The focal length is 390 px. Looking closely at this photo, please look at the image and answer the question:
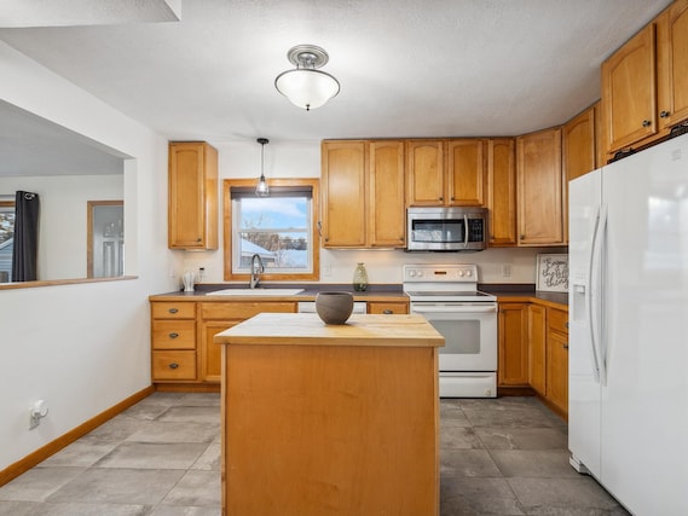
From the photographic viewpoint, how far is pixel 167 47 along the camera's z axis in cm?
209

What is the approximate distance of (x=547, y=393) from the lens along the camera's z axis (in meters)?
3.00

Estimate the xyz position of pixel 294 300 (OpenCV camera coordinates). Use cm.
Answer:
(-43, 37, 334)

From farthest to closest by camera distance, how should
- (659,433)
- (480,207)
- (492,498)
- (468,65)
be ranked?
1. (480,207)
2. (468,65)
3. (492,498)
4. (659,433)

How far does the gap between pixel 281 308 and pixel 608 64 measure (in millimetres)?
2825

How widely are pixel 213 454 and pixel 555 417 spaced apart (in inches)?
97.0

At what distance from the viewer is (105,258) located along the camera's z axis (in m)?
5.03

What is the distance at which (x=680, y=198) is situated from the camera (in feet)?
4.55

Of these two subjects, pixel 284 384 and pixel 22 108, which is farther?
pixel 22 108

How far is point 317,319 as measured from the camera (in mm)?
1870

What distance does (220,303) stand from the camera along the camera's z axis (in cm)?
339

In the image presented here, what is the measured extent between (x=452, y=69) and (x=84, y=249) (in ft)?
16.0

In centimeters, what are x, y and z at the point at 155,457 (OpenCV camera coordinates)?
(-113, 120, 233)

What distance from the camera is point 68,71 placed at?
7.81 feet

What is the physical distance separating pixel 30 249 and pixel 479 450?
5.52 m

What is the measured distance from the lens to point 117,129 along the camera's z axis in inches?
117

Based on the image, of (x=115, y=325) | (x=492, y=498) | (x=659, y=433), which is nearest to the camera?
(x=659, y=433)

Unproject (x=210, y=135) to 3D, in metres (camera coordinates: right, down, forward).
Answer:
(-1.23, -1.13, 3.60)

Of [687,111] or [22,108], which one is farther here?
[22,108]

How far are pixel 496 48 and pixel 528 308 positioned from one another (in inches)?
84.3

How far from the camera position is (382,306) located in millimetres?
3342

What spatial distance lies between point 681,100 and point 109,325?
12.1ft

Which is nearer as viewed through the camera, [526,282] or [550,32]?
[550,32]
